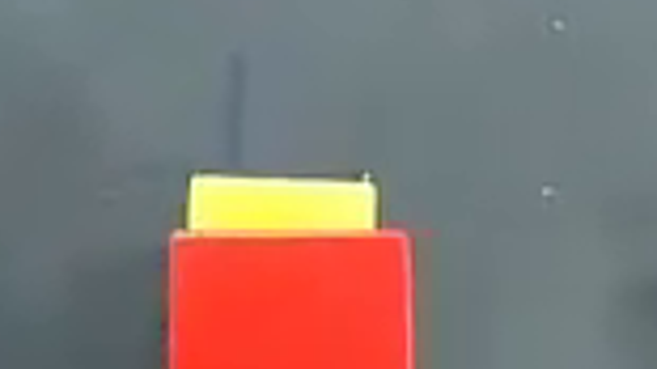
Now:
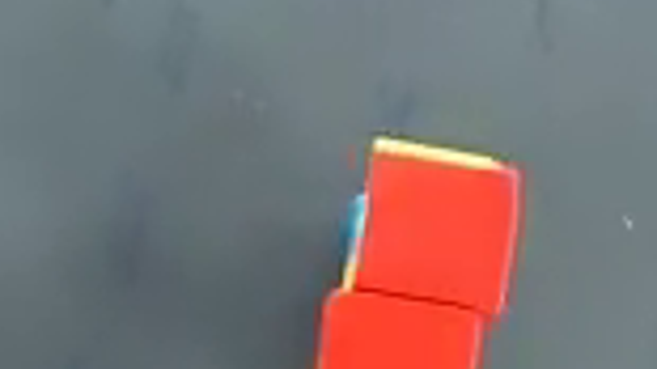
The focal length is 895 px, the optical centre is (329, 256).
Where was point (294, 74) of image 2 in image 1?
[103, 61]
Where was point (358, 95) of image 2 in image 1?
[187, 76]
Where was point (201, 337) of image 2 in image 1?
out of view
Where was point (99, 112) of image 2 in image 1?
out of view
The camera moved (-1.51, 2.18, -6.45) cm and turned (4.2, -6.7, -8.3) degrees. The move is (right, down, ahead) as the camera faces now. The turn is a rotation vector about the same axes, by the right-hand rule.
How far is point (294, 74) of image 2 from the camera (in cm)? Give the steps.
Match in image 1: (103, 61)
Lens distortion: too large to triangulate
Depth ≈ 31.5 cm
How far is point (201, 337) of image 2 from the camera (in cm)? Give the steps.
Match in image 1: out of view, so can't triangulate
Depth ≈ 29.2 cm
